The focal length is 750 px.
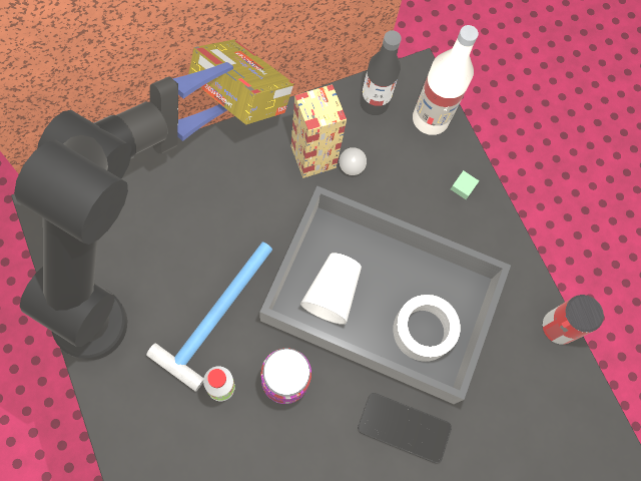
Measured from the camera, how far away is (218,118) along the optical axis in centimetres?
180.8

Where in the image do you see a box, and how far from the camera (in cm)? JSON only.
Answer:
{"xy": [317, 130], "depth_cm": 128.6}

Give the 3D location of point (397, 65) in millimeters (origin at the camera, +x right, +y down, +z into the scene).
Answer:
(141, -321, 1380)

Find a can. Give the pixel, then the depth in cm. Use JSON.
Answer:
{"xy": [573, 320], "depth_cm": 129.0}

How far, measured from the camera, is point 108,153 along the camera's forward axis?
112.4 cm

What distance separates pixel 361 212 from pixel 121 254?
1.495ft

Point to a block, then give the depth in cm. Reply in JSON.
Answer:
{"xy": [464, 184], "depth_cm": 146.7}

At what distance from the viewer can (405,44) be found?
2.282m

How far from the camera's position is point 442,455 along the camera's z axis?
131.6 cm

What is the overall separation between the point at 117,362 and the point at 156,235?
0.809ft

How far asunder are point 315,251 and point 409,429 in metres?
0.367

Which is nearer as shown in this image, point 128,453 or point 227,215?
point 128,453

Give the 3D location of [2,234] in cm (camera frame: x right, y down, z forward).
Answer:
(-86.6, -1.5, 201.0)

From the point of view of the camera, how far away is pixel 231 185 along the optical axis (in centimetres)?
145.5

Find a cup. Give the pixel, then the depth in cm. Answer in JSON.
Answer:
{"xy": [334, 289], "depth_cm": 131.4}

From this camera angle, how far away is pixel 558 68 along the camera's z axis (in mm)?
2291

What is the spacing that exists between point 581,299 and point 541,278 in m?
0.142

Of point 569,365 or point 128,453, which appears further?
point 569,365

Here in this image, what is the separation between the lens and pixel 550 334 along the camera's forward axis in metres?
1.381

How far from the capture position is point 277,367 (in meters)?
1.247

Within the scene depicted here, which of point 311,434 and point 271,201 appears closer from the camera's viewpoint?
point 311,434
